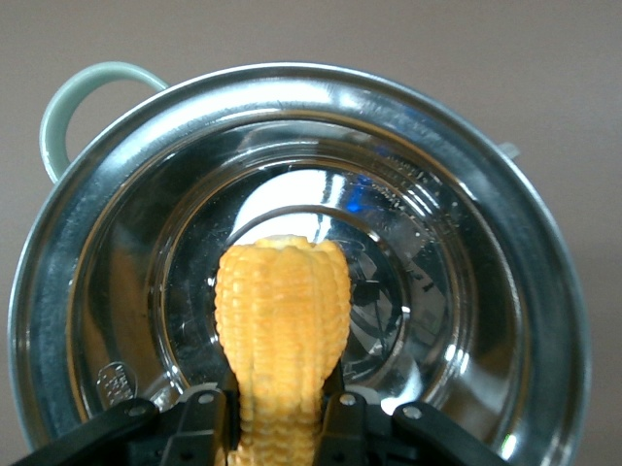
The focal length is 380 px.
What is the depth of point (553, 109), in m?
0.266
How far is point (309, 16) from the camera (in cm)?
28.1
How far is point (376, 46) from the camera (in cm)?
27.7
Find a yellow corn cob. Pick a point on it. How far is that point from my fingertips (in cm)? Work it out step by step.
Where the fingertips would meet: at (288, 371), depth: about 16.4 cm
Yellow corn cob: at (282, 285), depth: about 12.5 cm
Forward = object depth - fingertip depth = 12.5 - 16.4 = -3.9 cm
Right of the fingertips: about 0.0 cm
Down from the fingertips: about -4.3 cm
Straight-line distance = sqrt(forward^2 + right^2 + down^2) = sqrt((-3.9)^2 + 0.0^2 + (-4.3)^2) = 5.8 cm
